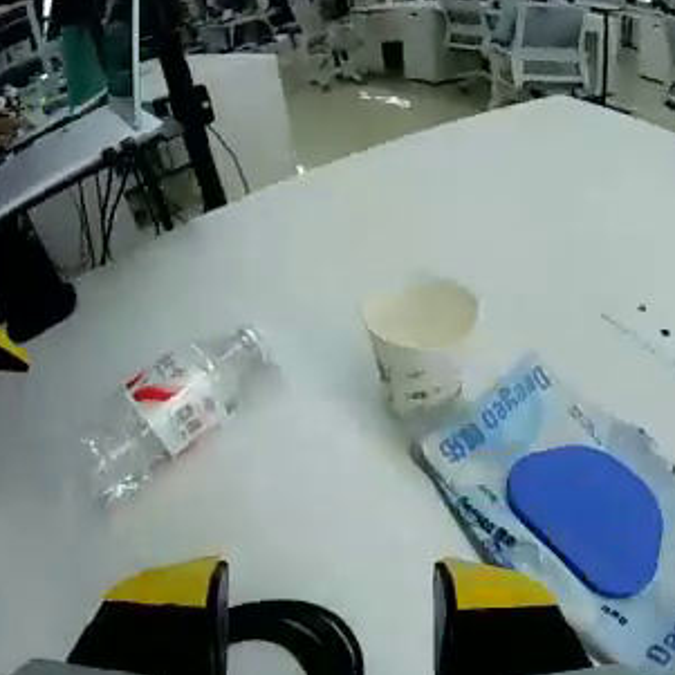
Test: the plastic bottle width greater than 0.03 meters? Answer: yes
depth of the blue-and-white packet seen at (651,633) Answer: approximately 0.164 meters
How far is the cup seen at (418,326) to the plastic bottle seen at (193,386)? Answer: approximately 0.147 meters
